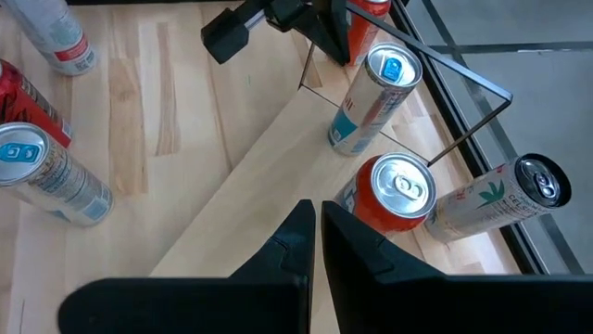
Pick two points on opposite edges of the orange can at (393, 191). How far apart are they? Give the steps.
Physical size: about 6.1 cm
Edge pixels: (361, 168), (427, 216)
Apparent size = sqrt((427 - 361)^2 + (216 - 168)^2) = 82 px
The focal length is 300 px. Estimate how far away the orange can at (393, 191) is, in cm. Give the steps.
Distance = focal length * physical size / apparent size = 300 * 6.1 / 82 = 22.3 cm
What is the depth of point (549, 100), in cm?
181.0
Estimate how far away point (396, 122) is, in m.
0.471
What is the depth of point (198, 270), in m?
0.297
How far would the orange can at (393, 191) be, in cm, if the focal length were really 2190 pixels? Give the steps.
Distance = focal length * physical size / apparent size = 2190 * 6.1 / 82 = 162.9 cm
